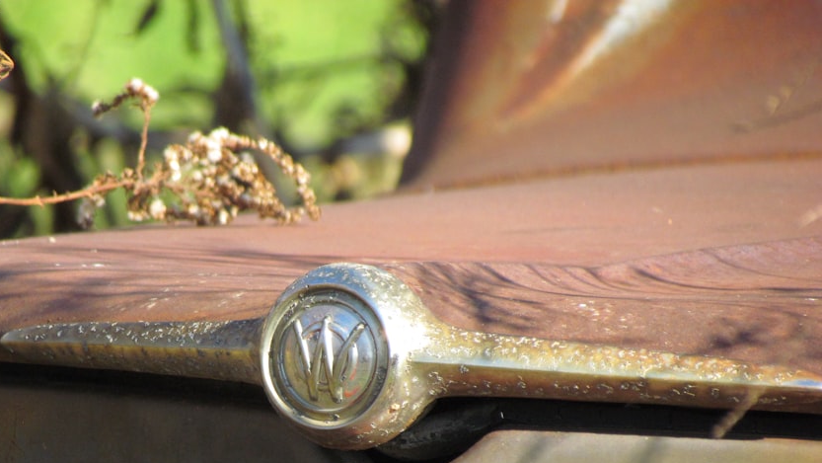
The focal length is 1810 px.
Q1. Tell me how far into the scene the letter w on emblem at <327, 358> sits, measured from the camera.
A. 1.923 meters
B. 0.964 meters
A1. B.

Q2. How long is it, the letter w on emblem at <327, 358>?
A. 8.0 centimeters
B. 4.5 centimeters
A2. B.

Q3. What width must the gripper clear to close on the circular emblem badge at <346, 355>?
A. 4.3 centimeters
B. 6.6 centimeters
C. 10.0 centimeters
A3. C.

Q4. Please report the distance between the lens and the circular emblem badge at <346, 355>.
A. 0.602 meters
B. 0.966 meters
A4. B.

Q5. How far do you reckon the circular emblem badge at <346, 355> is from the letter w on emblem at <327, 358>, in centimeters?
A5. 1.1 centimeters

